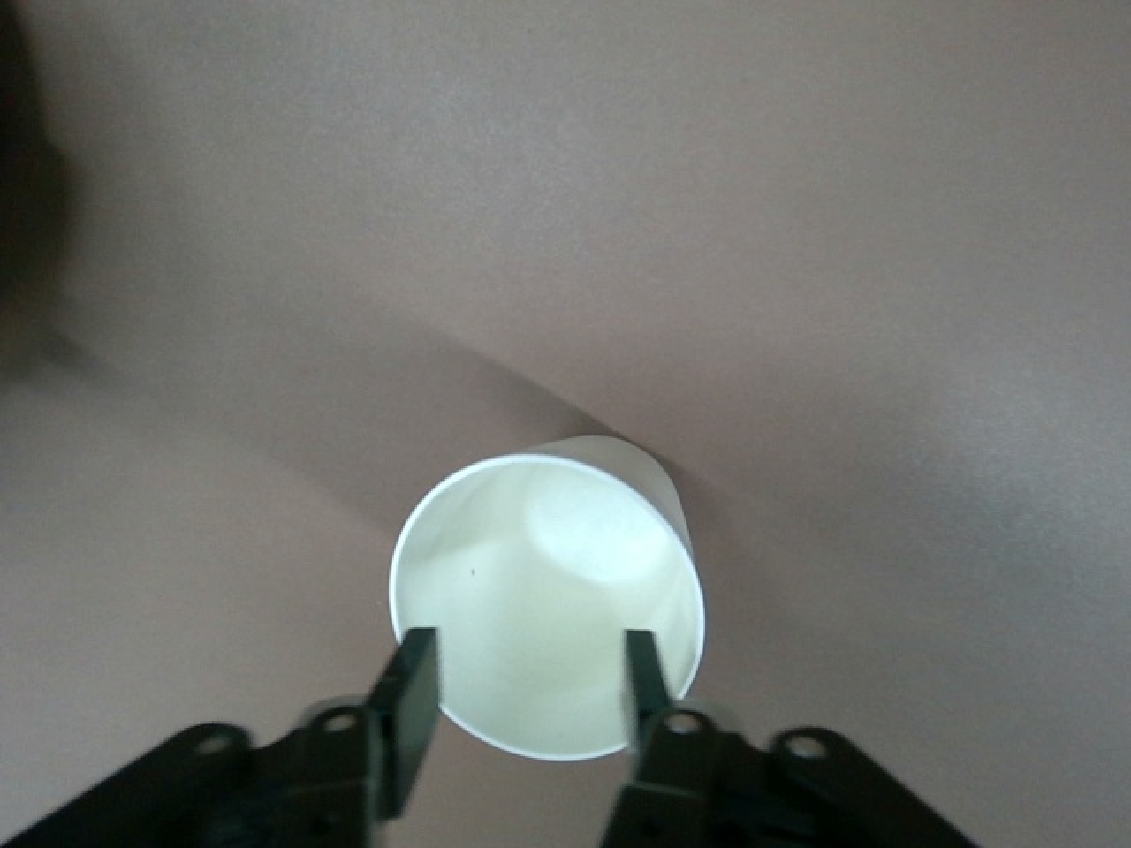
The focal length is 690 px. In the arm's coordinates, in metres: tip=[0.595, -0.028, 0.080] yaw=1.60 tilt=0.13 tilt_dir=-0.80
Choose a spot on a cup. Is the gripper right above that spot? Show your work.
Cup: pixel (548, 567)
Going straight down, the gripper lands at: (558, 585)
Gap right in the picture ~ -0.005 m
Gap up in the picture ~ 0.002 m
Picture right, in the arm's axes = (cos(yaw), sin(yaw)) = (cos(1.60), sin(1.60)) = (-0.029, 1.000)
Picture up, in the arm's axes = (-sin(yaw), cos(yaw)) = (-1.000, -0.029)
Move = gap right * picture right + gap up * picture up = -0.005 * (-0.029, 1.000) + 0.002 * (-1.000, -0.029) = (-0.002, -0.005) m
New position = tip + move = (0.595, -0.028) + (-0.002, -0.005) = (0.593, -0.033) m
Length of the move = sqrt((-0.002)**2 + (-0.005)**2) = 0.005 m
Lined up (within 0.02 m)? 0.005 < 0.02, so yes
